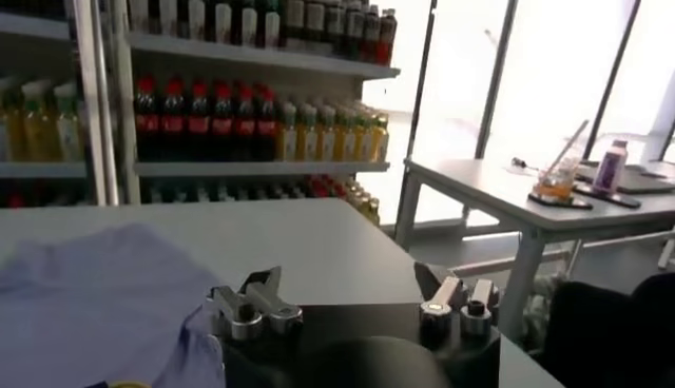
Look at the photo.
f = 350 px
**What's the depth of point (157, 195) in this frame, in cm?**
118 cm from the camera.

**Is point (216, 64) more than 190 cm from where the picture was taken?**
no

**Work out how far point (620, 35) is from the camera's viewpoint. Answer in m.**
I'd estimate 2.48 m.

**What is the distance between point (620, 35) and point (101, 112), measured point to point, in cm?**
They're about 320 cm apart.

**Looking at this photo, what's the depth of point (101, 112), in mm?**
Roughly 851 mm from the viewpoint.

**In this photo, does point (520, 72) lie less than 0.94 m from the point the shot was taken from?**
no

